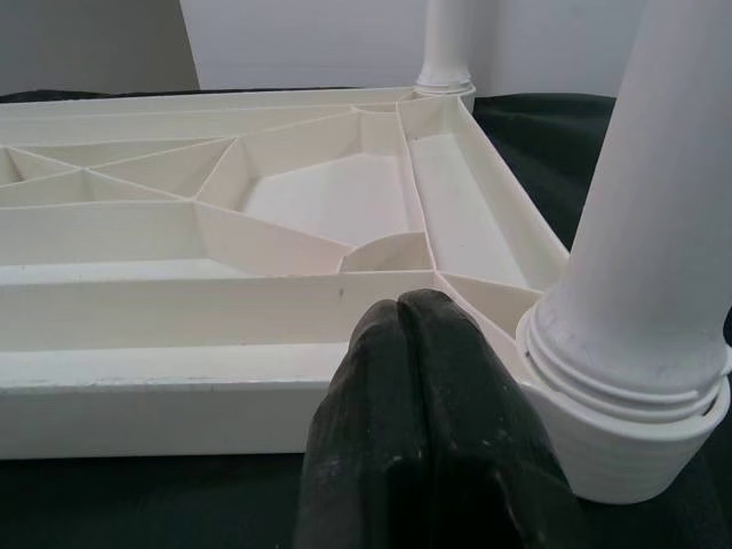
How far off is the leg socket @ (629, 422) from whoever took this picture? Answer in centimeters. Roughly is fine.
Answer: Along the camera's viewing axis, the leg socket @ (629, 422) is 10cm out.
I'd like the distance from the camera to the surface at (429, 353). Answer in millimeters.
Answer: The surface at (429, 353) is at a depth of 66mm.
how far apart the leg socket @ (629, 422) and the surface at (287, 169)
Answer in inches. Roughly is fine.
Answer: Between the leg socket @ (629, 422) and the surface at (287, 169), the distance is 10in.
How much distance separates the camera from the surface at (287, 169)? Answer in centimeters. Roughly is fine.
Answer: Seen from the camera, the surface at (287, 169) lies at a depth of 31cm.
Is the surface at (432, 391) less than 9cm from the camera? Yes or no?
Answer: Yes.
